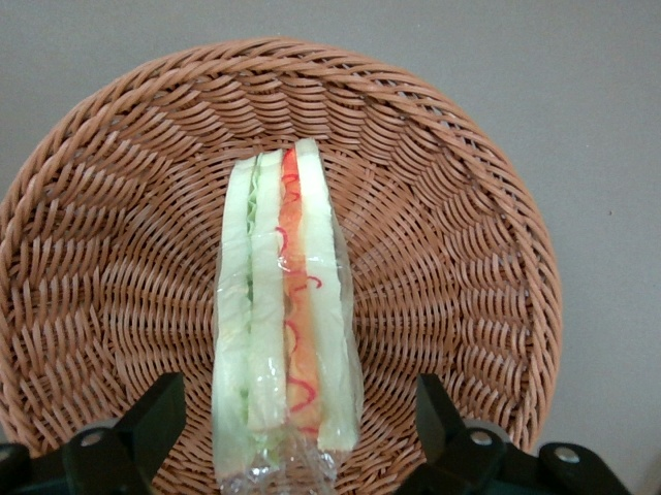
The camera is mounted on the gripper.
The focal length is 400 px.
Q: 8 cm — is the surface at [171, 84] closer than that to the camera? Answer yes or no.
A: No
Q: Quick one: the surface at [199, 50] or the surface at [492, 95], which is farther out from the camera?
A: The surface at [492, 95]
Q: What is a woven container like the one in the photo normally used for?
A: Holding or serving items such as food
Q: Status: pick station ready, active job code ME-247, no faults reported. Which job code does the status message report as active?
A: The active job code is ME-247.
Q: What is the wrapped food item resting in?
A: A round woven basket
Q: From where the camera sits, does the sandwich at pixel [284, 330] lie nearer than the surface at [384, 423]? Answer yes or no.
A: Yes
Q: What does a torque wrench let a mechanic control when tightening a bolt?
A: It lets the mechanic control how much turning force is applied to the bolt.
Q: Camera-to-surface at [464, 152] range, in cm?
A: 18.5 cm
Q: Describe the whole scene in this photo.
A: A sandwich in clear plastic wrapping lies in a round, reddish-brown woven basket on a plain grey surface. Its white bread layers show green and orange-red fillings between them. Two black gripper fingers reach in from the bottom edge of the view.
